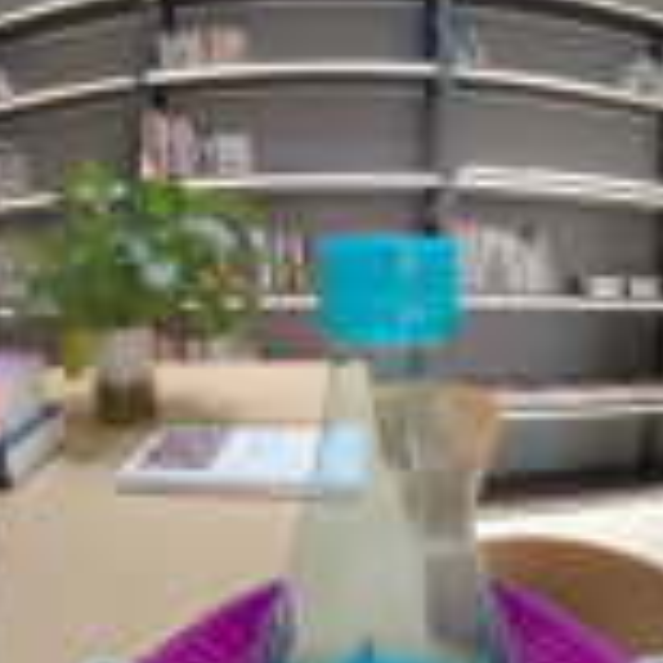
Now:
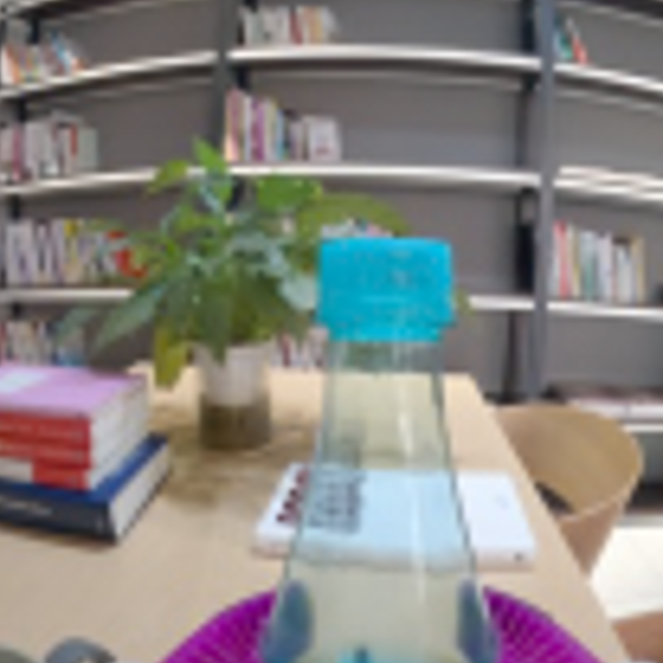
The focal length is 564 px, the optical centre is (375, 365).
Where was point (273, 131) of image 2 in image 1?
[188, 149]
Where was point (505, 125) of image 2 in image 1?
[410, 131]
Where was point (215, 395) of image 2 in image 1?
[106, 376]
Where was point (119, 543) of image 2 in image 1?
[14, 488]
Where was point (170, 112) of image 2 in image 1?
[94, 135]
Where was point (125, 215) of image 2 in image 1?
[54, 235]
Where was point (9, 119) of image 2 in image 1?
out of view
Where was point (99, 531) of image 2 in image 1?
out of view
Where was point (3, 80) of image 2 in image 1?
out of view
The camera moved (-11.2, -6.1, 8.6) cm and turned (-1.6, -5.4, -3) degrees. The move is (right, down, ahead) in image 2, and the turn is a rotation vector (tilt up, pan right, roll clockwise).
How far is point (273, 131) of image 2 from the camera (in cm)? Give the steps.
In image 1: (188, 149)
Lens distortion: too large to triangulate
Depth by eye ≈ 178.9 cm
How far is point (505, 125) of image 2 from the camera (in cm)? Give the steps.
In image 1: (410, 131)
Lens distortion: too large to triangulate
Depth by eye ≈ 193.7 cm
